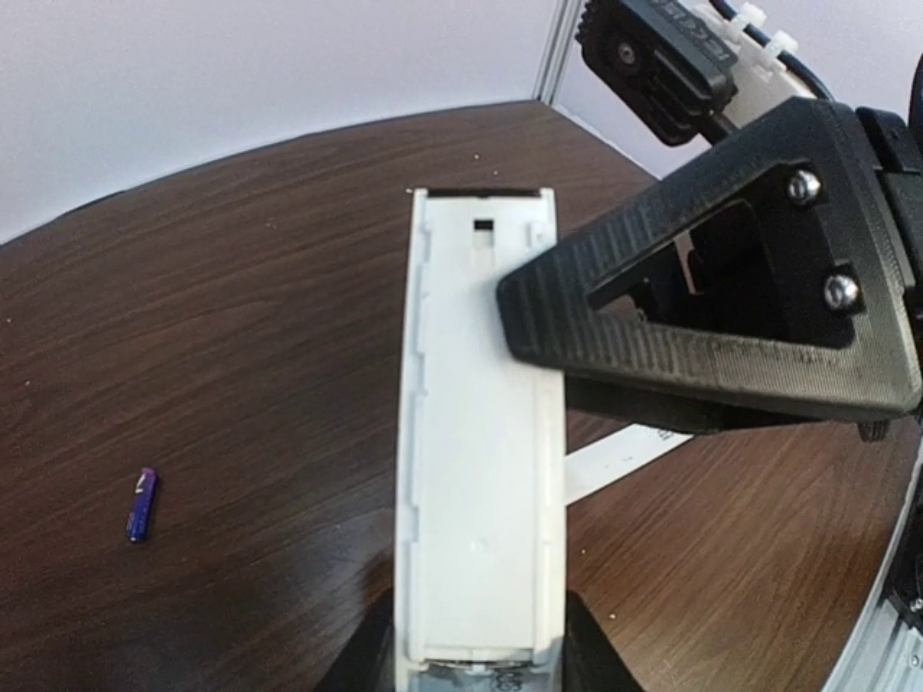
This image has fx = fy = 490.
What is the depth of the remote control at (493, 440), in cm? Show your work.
Real size ~ 2.9 cm
Opposite edges: (397, 440), (566, 440)
Size in pixels = 566 - 397 = 169 px
Distance from the camera = focal length * real size / size in pixels = 490 * 2.9 / 169 = 8.4 cm
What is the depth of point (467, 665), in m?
0.072
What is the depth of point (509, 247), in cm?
9.2
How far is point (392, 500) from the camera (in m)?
0.263
